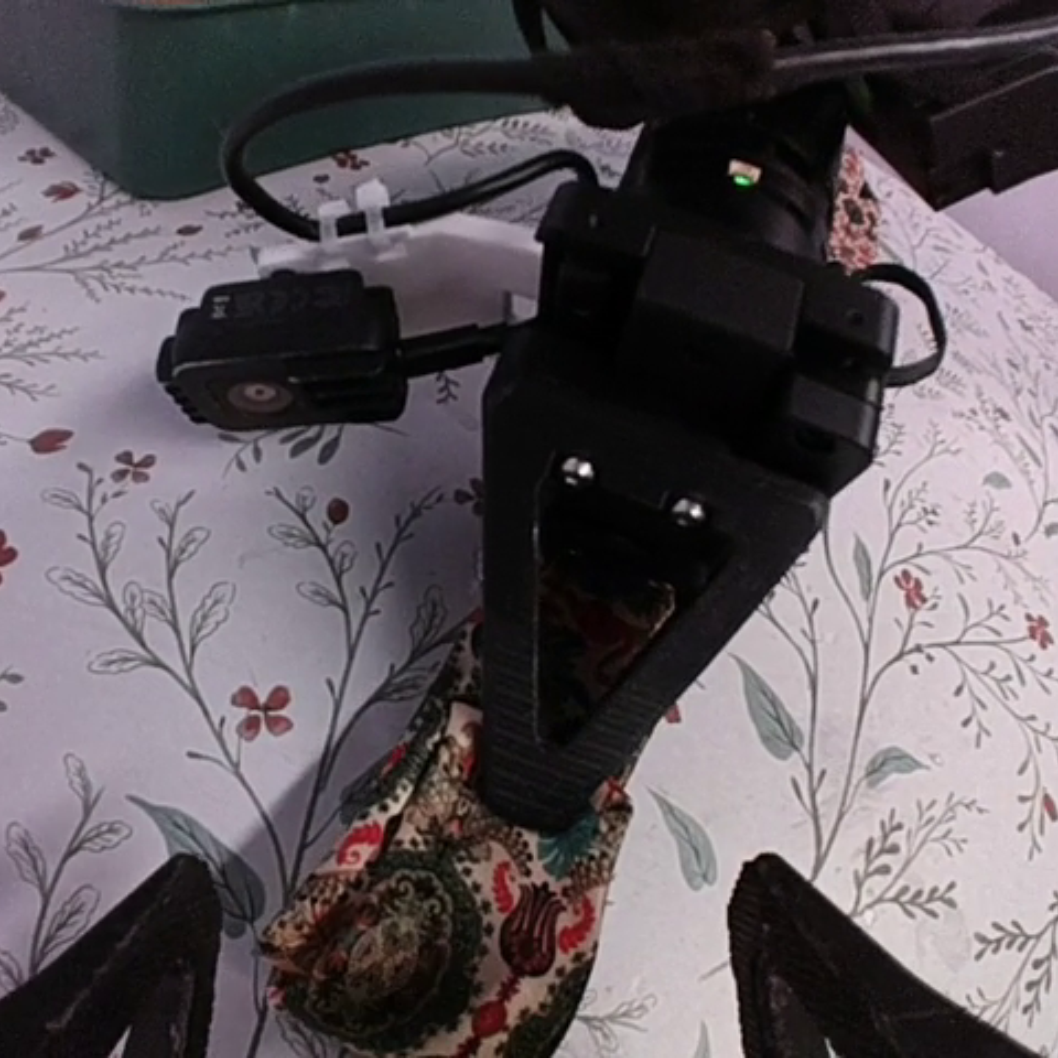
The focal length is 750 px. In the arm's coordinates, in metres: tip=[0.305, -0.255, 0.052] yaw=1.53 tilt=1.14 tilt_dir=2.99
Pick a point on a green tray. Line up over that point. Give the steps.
Green tray: at (139, 87)
Where the gripper would land: (444, 919)
Gap right in the picture ≈ -0.122 m
Gap up in the picture ≈ 0.233 m
Picture right, in the arm's axes = (cos(yaw), sin(yaw)) = (cos(1.53), sin(1.53)) = (0.041, 0.999)
Picture up, in the arm's axes = (-sin(yaw), cos(yaw)) = (-0.999, 0.041)
Move = gap right · picture right + gap up · picture up = -0.122 · (0.041, 0.999) + 0.233 · (-0.999, 0.041) = (-0.238, -0.112) m
Target = tip + move = (0.305, -0.255) + (-0.238, -0.112) = (0.067, -0.367) m
Distance to move = √((-0.238)² + (-0.112)²) = 0.263 m
Lined up before moving (within 0.02 m)? 0.263 ≥ 0.02, so no
